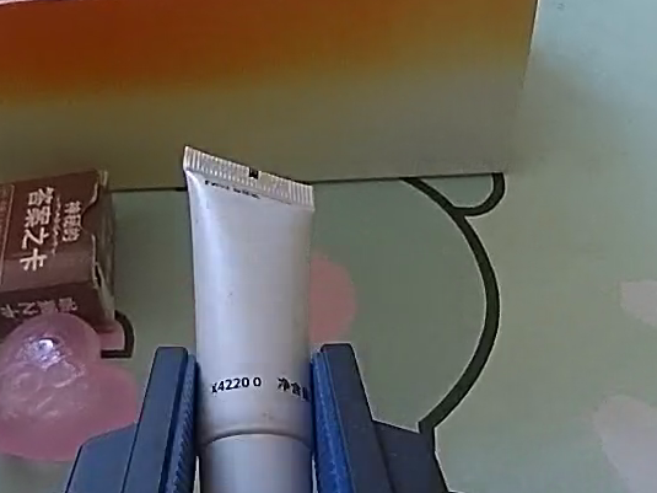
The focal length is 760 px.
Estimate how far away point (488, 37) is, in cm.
18.2
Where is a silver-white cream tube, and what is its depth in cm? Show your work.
Position in the image: (252, 349)
Opposite edges: (197, 372), (308, 367)
Size in the image = √((308 - 197)² + (372 - 367)²) = 111 px
Physical size ≈ 1.7 cm
Distance = focal length · physical size / size in the image = 760 · 1.7 / 111 = 11.6 cm
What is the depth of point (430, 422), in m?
0.161
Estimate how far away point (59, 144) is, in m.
0.207
